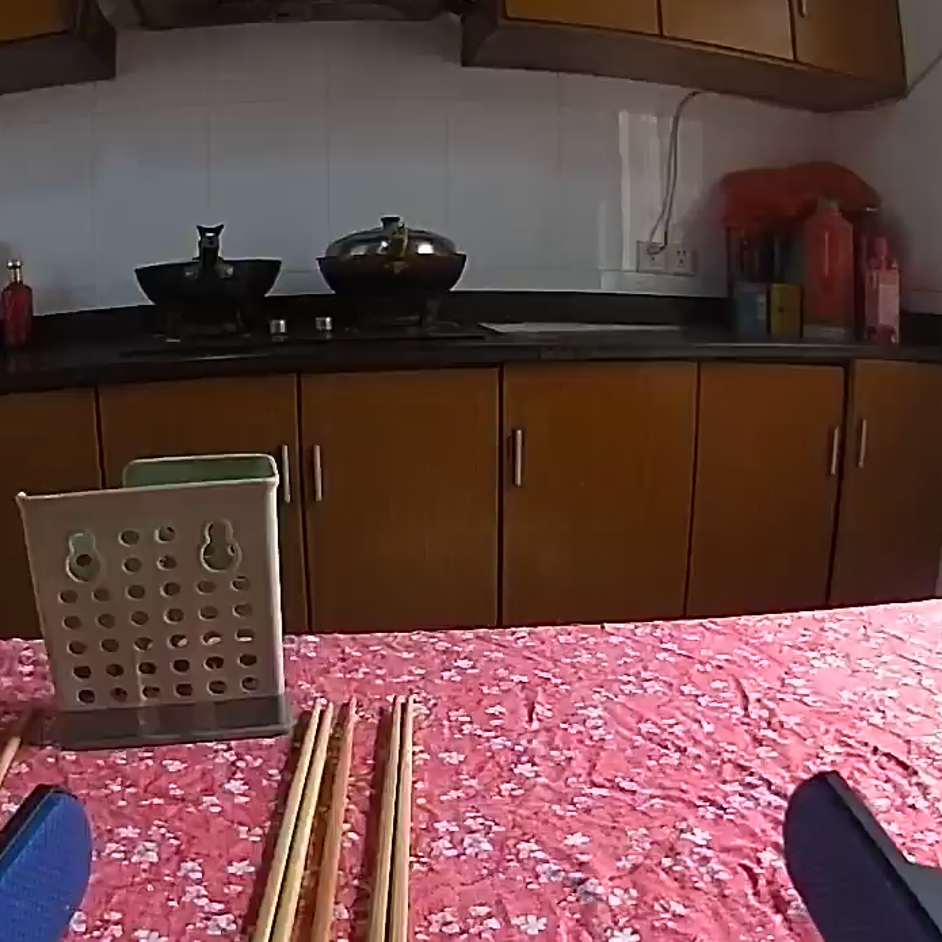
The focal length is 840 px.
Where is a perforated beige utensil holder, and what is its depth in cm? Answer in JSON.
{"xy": [157, 579], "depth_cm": 40.7}
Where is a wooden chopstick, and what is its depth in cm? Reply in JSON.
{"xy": [339, 788], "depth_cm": 39.0}
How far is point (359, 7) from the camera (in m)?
1.741
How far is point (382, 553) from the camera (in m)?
1.632
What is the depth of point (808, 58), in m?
1.673
